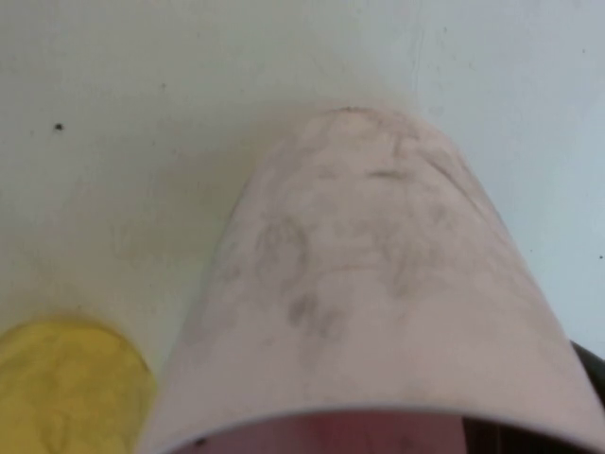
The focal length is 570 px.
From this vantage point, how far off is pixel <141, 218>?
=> Approximately 17.0 cm.
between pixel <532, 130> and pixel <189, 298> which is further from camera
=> Pixel <189, 298>.
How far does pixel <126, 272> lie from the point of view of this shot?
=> Approximately 17.7 cm.
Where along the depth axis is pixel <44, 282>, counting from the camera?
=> Approximately 17.5 cm.
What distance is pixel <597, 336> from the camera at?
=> Approximately 19.2 cm.
